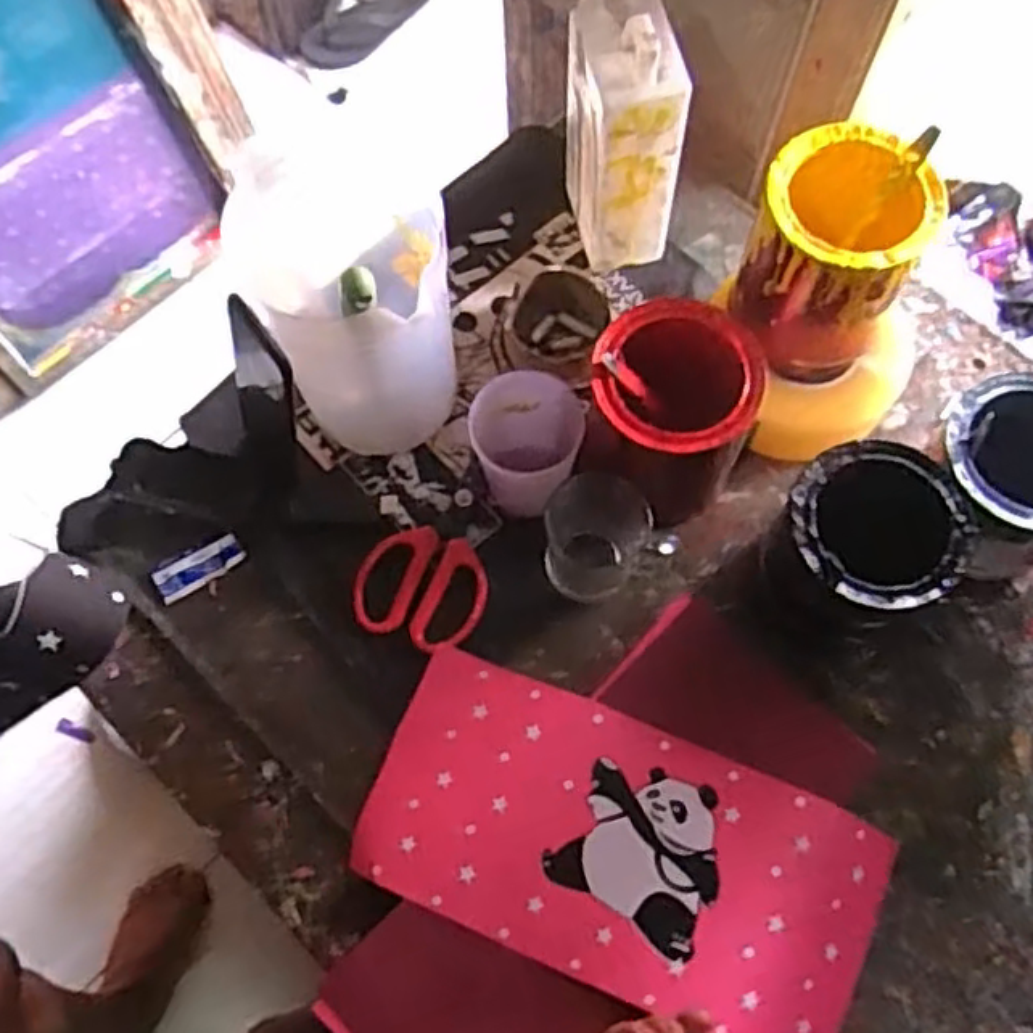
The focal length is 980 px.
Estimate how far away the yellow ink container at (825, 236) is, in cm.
67.6
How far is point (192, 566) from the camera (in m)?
0.728
